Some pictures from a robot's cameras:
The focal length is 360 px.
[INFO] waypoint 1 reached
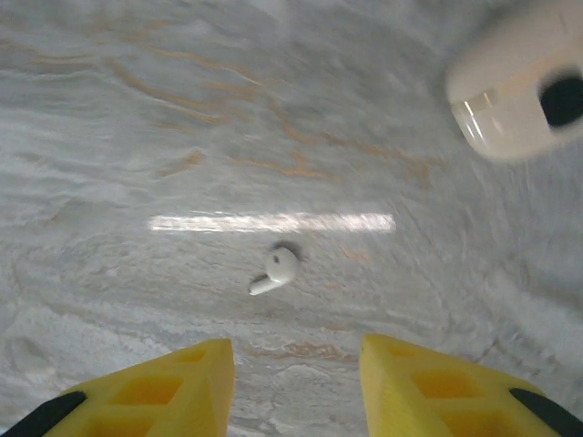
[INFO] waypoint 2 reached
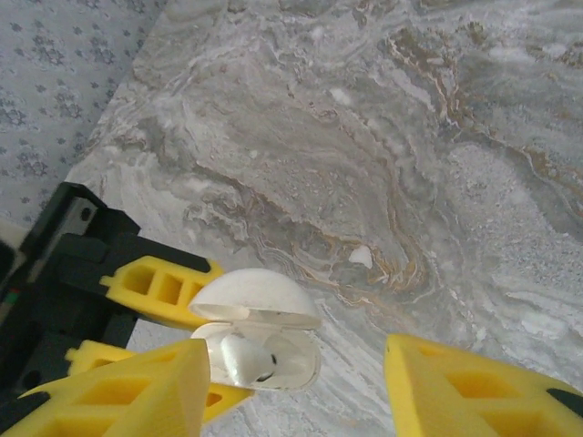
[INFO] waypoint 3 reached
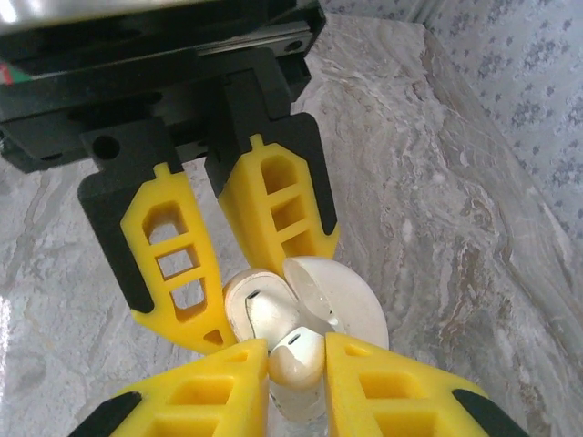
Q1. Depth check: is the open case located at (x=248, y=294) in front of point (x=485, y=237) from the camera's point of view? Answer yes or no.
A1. Yes

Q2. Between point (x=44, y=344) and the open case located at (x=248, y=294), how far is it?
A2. 0.253 meters

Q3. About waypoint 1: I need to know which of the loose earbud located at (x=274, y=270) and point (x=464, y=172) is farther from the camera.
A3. The loose earbud located at (x=274, y=270)

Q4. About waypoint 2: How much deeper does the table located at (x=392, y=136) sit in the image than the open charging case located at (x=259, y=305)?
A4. 0.211 meters

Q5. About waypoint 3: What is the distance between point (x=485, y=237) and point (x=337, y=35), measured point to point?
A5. 0.398 meters

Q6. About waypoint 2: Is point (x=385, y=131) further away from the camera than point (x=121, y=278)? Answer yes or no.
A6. Yes

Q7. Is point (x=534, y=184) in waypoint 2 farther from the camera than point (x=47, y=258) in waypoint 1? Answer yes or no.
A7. Yes

